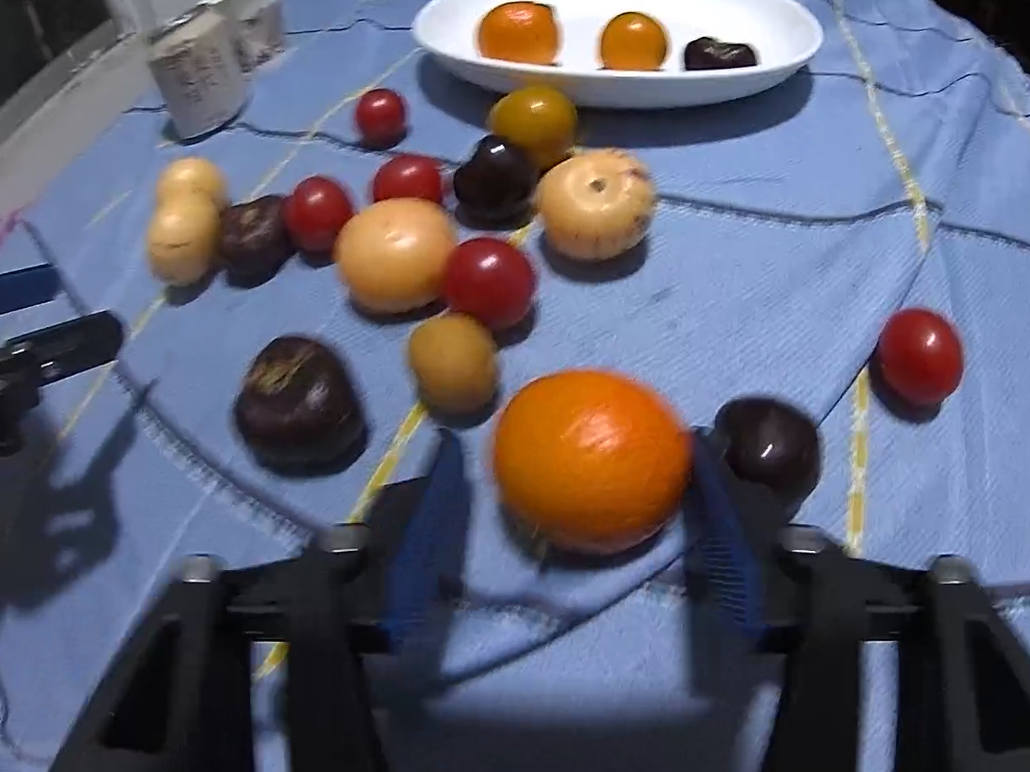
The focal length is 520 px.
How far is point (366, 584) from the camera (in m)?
0.066
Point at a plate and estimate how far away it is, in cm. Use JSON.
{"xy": [776, 69], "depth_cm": 21.5}
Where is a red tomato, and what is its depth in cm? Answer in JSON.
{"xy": [919, 356], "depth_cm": 12.8}
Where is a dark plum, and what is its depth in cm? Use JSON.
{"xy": [769, 452], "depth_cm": 11.2}
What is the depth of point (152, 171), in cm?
26.5
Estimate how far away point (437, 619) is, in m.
0.110
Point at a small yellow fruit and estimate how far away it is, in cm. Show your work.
Pixel: (453, 363)
Opposite edges: (443, 316), (466, 416)
Size in the image = sqrt((466 - 443)**2 + (416 - 316)**2) = 103 px
Physical size ~ 2.9 cm
Depth = focal length * physical size / size in the image = 520 * 2.9 / 103 = 14.6 cm
